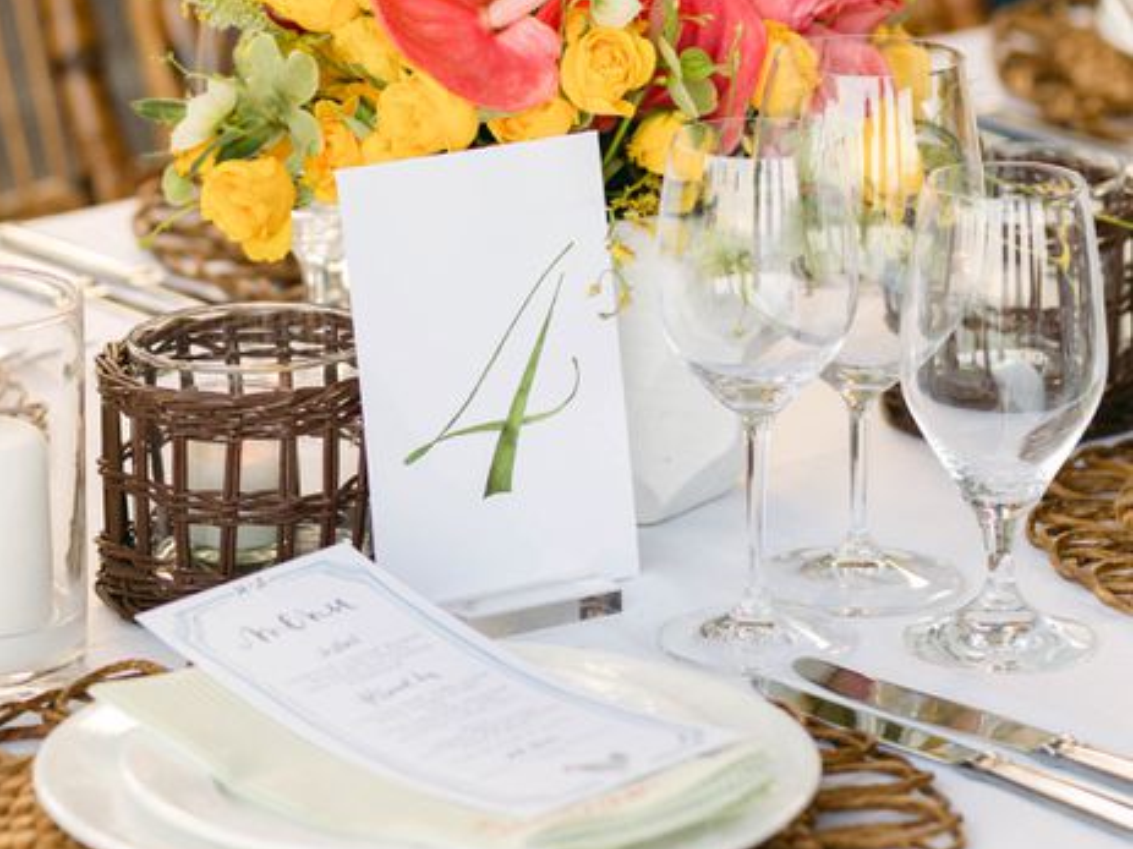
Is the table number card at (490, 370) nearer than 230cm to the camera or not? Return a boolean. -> True
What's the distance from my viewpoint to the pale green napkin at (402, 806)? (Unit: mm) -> 1317mm
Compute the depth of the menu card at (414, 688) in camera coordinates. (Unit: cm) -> 138.4cm
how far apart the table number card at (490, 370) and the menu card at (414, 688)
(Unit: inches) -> 8.7in
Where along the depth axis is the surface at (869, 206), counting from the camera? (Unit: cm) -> 156.1cm
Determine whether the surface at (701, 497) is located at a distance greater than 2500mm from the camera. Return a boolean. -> False
